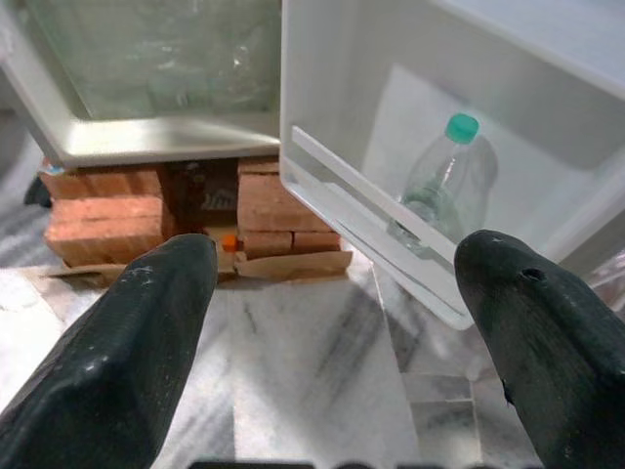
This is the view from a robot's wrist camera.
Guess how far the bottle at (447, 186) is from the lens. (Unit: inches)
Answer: 17.6 in.
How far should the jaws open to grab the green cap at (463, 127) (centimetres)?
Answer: 2.9 cm.
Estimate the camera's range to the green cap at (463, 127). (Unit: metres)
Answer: 0.384 m.
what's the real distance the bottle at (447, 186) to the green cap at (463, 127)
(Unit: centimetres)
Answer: 8.0 cm.
